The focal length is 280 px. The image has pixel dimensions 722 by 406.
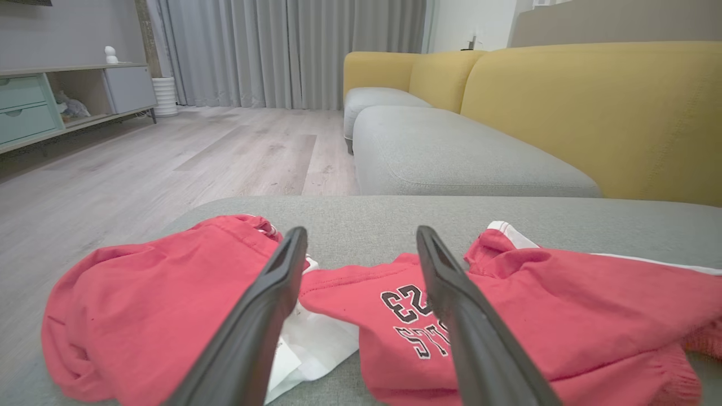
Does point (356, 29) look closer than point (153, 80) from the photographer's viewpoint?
No

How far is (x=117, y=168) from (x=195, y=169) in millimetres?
422

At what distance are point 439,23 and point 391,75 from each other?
2.469 ft

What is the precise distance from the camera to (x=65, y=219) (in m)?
1.013

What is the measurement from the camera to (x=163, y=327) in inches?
7.38

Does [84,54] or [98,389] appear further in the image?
[84,54]

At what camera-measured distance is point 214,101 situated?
3316 mm

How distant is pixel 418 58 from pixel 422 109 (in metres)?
1.277

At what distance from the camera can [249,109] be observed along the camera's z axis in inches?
126.41

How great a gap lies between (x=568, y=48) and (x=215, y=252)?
1.191m

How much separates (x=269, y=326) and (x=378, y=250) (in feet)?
0.793

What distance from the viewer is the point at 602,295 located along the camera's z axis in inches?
7.30

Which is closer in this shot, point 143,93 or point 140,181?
point 140,181

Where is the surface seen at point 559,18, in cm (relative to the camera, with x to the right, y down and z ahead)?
(93.5, -92.6, 124.4)

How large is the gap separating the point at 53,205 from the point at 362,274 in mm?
1565

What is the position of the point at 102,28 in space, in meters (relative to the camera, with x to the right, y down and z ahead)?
(-2.120, -1.528, 2.108)

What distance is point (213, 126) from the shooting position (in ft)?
7.909

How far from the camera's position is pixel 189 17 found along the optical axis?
2902mm

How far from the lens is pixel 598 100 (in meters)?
0.732

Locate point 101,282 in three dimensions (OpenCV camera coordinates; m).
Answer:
(-0.214, 0.056, 0.217)

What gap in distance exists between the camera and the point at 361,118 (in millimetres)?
1378

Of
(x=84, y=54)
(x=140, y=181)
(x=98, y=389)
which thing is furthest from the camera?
(x=84, y=54)

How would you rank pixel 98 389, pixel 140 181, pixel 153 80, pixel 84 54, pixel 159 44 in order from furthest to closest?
pixel 159 44, pixel 153 80, pixel 84 54, pixel 140 181, pixel 98 389
